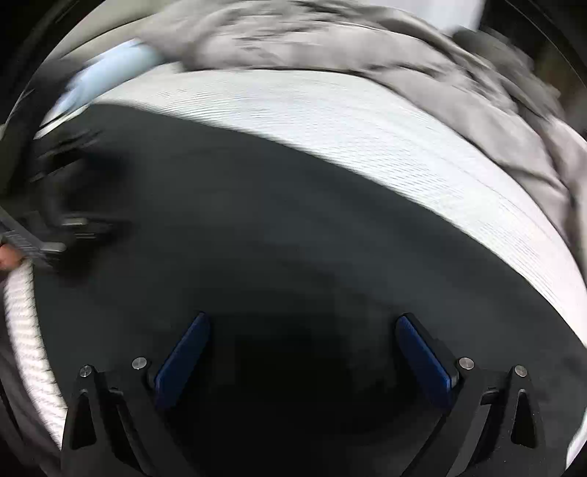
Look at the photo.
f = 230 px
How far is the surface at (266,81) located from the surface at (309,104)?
Just about 135 mm.
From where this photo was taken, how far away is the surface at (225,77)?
Estimated at 336 mm.
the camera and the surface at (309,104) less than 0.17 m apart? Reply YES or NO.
NO.
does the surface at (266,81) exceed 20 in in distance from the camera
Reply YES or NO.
NO.
